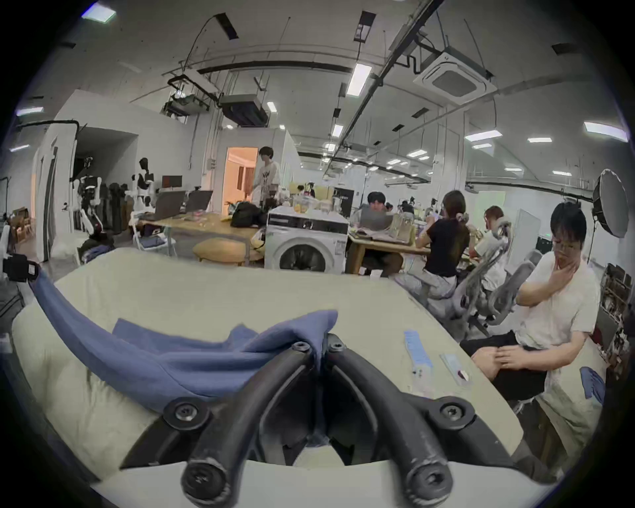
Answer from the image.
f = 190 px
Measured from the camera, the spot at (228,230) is 1.10 metres away.
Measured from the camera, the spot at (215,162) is 5.14 metres away.
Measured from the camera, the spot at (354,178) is 7.54 metres away.
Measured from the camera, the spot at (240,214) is 1.19 metres away.
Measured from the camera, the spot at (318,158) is 7.45 metres away.
